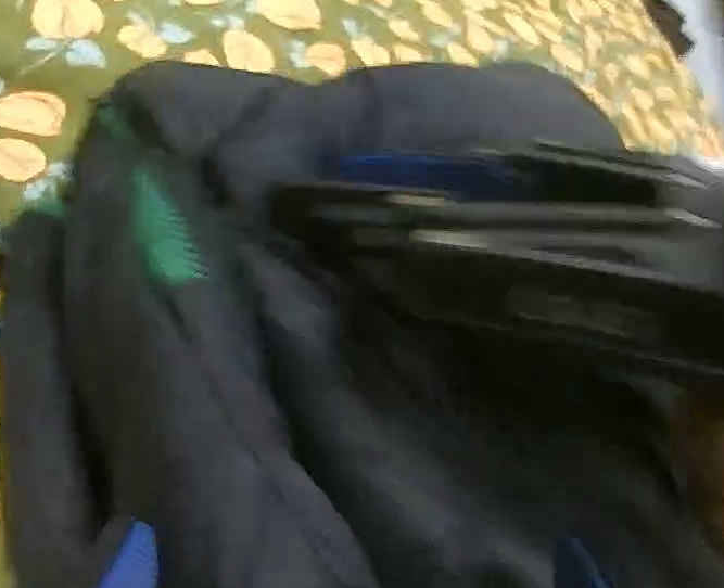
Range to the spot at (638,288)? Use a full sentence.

The camera is separated from the spot at (638,288) by 3.9 inches.

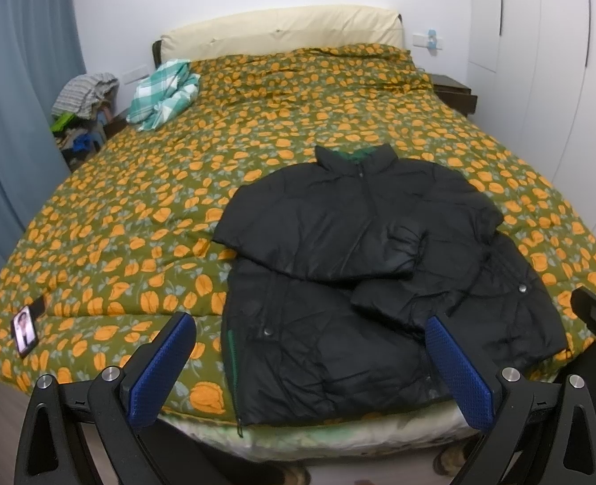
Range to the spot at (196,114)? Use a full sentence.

The camera is separated from the spot at (196,114) by 45.9 inches.

